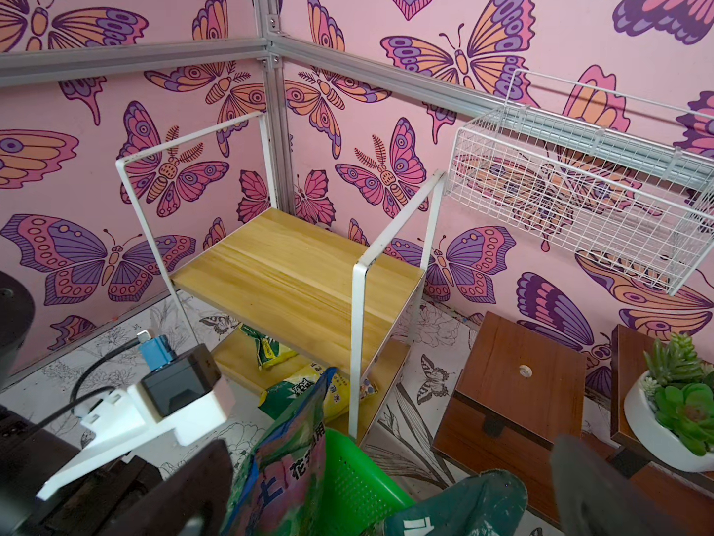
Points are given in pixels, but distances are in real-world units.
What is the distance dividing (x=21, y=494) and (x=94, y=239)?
0.571 metres

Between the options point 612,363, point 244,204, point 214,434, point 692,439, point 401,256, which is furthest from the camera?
point 244,204

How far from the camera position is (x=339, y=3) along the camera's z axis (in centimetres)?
58.8

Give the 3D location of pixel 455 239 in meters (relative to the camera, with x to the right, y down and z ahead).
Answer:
(0.202, -0.053, 0.656)

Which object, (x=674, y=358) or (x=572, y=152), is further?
(x=572, y=152)

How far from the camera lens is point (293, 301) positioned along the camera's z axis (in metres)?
0.438

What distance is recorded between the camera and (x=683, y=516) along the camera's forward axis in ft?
1.401

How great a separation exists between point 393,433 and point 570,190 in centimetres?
45.0

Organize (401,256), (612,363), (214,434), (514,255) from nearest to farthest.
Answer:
(612,363)
(214,434)
(514,255)
(401,256)

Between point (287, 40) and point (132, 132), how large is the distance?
12.71 inches

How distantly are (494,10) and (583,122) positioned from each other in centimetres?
18.9

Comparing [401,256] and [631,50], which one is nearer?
[631,50]

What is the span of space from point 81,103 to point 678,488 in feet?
3.479

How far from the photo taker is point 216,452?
9.4cm

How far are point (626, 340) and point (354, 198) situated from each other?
1.906 feet

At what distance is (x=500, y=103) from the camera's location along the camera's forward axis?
45.1cm

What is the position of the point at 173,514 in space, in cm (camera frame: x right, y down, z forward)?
(-3.9, 5.0, 7.7)

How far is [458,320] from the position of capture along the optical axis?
0.694 meters

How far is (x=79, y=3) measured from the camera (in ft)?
1.668

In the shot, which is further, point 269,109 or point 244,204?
point 244,204

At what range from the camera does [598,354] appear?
567 mm

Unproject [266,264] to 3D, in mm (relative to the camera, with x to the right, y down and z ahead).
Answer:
(-124, -4, 484)

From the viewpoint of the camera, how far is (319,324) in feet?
1.352
